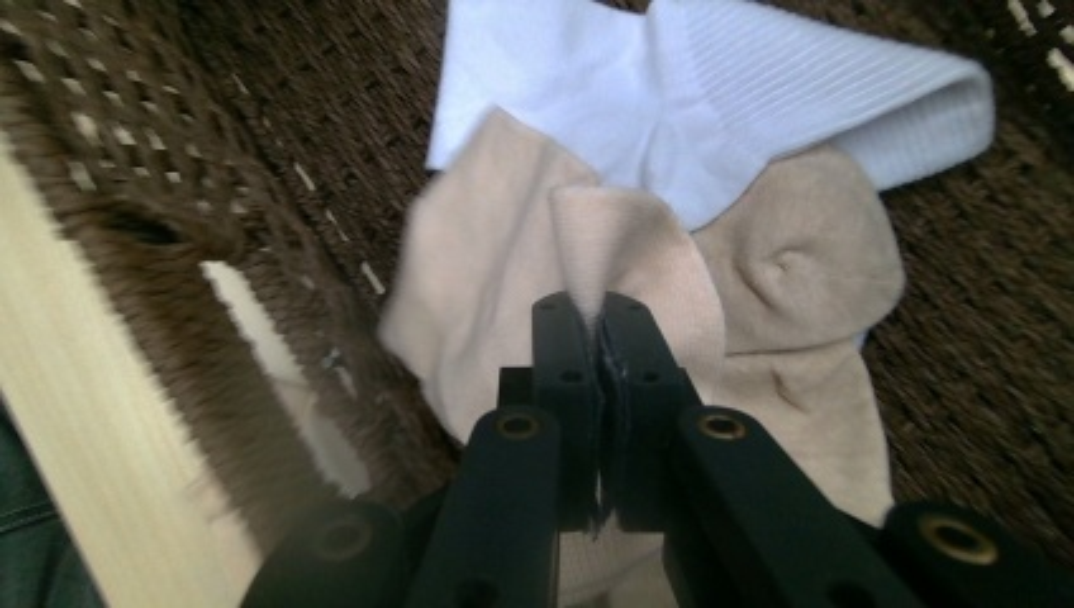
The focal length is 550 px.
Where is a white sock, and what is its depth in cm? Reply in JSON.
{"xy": [687, 92], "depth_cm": 19.2}
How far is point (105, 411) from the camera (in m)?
0.24
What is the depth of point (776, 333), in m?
0.17
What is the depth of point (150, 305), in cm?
11.5
